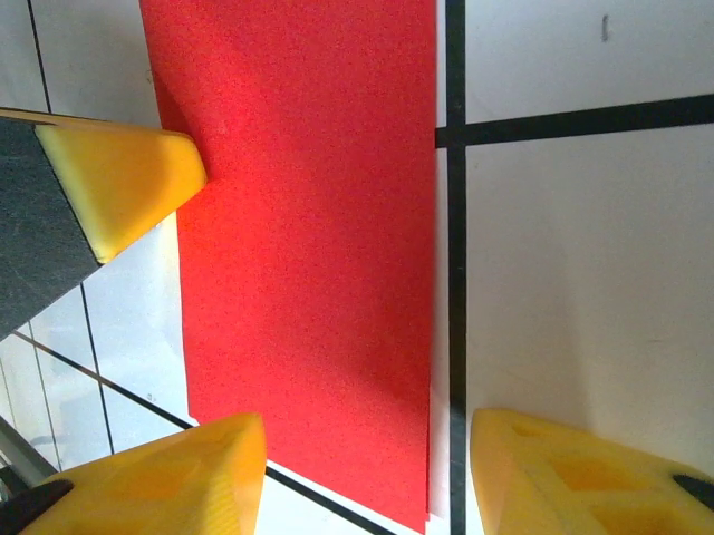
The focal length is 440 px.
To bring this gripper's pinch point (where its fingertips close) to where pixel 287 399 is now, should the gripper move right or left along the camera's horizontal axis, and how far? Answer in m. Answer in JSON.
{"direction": "left", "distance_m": 0.023}

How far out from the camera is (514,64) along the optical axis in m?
0.07

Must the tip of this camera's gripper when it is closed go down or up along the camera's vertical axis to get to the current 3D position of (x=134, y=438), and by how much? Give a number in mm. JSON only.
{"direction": "down", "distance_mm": 46}

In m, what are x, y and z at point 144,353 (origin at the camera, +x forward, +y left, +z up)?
(0.187, 0.090, -0.035)

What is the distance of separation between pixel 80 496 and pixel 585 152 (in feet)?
0.30

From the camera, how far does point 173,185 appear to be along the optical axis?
12.3cm

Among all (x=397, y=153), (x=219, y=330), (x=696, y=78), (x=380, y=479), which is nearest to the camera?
(x=696, y=78)

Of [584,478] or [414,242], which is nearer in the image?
[584,478]

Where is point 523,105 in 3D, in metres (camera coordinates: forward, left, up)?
(0.075, -0.029, 0.029)

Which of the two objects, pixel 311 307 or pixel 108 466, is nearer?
pixel 108 466

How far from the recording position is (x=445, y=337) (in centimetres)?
9.4

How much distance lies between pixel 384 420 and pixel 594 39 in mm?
89

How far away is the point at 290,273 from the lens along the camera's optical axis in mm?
119

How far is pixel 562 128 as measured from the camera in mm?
72

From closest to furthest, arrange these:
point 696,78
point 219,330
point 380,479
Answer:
point 696,78, point 380,479, point 219,330

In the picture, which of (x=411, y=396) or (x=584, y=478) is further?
(x=411, y=396)

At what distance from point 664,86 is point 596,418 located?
5.5 cm

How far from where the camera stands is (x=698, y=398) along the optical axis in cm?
6.8

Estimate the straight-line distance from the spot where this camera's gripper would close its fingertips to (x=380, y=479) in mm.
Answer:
29

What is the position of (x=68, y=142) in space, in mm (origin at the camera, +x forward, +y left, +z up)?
(102, 67, 30)

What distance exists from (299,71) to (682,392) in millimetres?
100

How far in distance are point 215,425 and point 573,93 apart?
86mm

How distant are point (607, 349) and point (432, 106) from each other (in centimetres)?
5.5

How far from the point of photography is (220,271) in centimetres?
13.8

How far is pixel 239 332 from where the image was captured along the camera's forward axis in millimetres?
137

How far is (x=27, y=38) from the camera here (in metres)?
0.20

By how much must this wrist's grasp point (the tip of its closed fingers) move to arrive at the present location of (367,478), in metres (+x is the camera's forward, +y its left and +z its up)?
(0.024, -0.001, -0.021)
